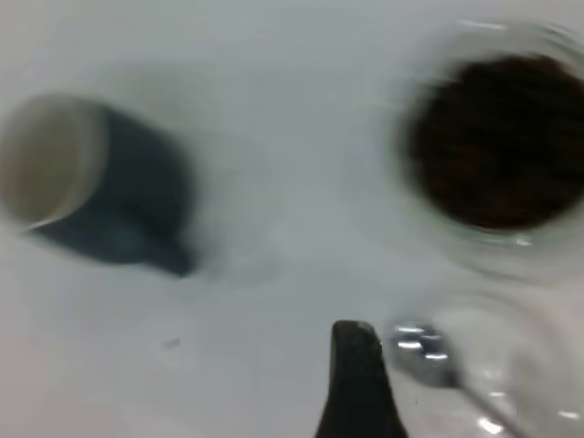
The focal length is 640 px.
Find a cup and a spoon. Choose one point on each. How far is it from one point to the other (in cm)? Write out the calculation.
Cup: pixel (92, 180), depth ≈ 30.9 cm
Spoon: pixel (423, 354), depth ≈ 31.0 cm
Difference in the image plane ≈ 18.0 cm
Depth difference = 31.0 - 30.9 = 0.1 cm
Distance = √(difference in the image plane² + depth difference²) = √(18.0² + 0.1²) = 18.0 cm
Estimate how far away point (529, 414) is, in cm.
28.5
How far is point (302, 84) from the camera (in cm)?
37.3
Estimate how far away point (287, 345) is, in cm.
34.2
